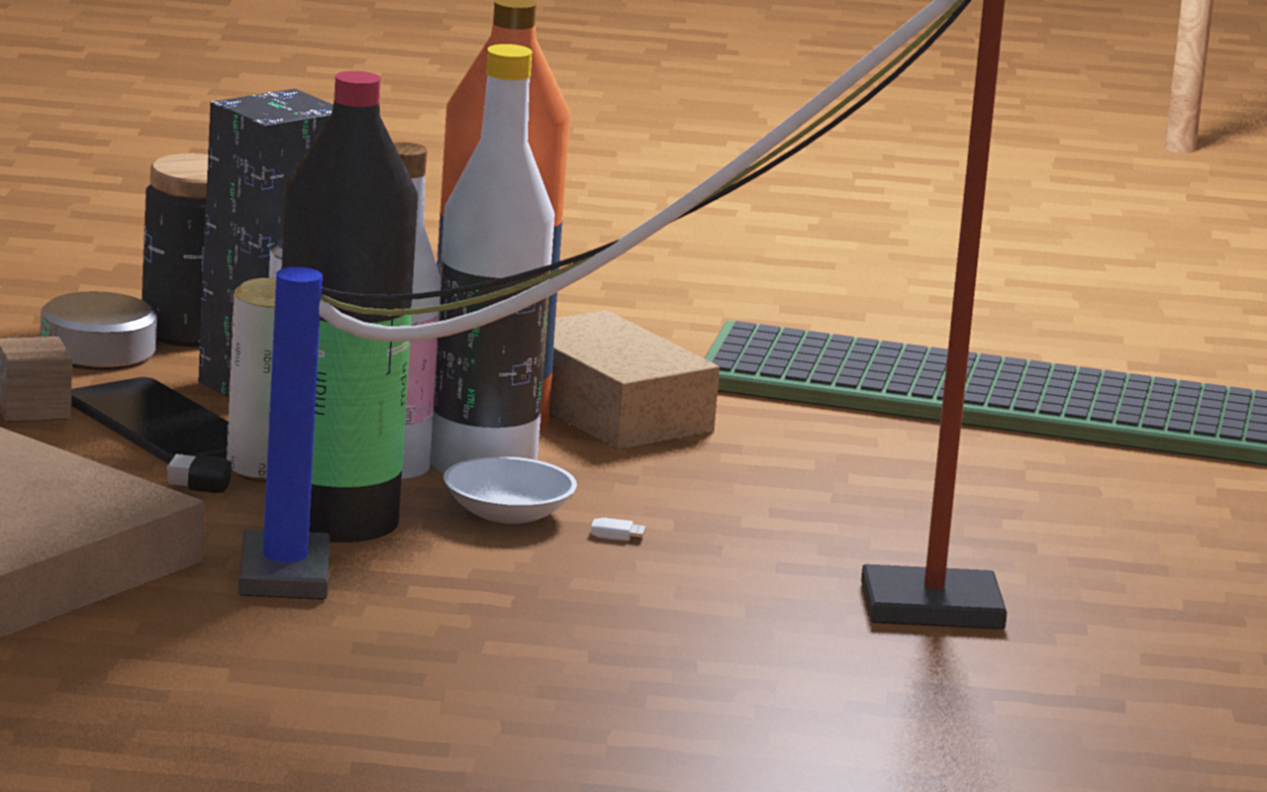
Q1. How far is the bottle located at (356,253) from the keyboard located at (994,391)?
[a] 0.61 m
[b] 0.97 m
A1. [a] 0.61 m

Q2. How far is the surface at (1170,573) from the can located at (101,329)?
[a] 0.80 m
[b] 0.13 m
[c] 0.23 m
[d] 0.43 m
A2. [a] 0.80 m

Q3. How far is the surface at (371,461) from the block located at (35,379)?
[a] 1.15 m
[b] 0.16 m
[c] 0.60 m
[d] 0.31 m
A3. [d] 0.31 m

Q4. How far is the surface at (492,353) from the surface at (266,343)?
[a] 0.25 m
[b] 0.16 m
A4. [b] 0.16 m

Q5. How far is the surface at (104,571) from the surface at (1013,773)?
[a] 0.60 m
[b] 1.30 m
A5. [a] 0.60 m

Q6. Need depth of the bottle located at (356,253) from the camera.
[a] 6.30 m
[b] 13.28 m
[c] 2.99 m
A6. [c] 2.99 m

